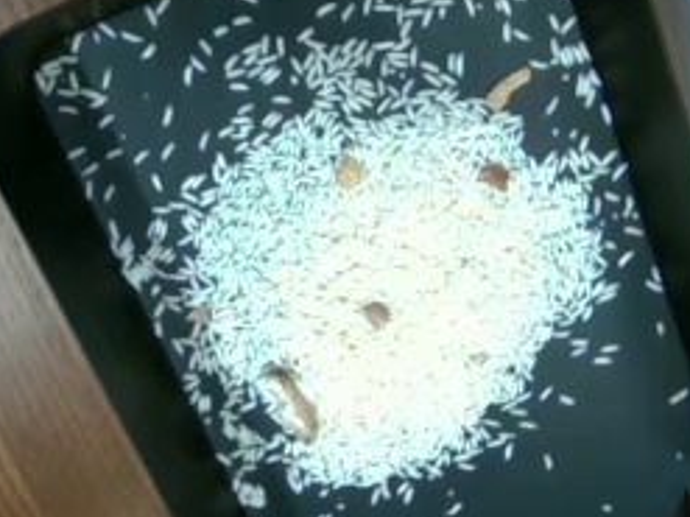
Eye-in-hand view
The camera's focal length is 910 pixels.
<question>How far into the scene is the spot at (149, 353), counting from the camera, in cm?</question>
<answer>32.3 cm</answer>
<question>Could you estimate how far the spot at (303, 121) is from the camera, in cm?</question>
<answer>29.5 cm</answer>
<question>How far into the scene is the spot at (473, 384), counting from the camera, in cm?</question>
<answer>33.2 cm</answer>
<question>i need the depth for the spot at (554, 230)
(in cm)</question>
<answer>31.4 cm</answer>
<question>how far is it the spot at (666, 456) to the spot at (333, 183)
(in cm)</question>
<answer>16.1 cm</answer>
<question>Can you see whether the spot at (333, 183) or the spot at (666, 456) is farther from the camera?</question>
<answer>the spot at (666, 456)</answer>
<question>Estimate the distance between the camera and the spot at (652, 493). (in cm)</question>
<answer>35.5 cm</answer>
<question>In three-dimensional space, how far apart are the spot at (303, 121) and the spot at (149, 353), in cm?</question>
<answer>10.0 cm</answer>
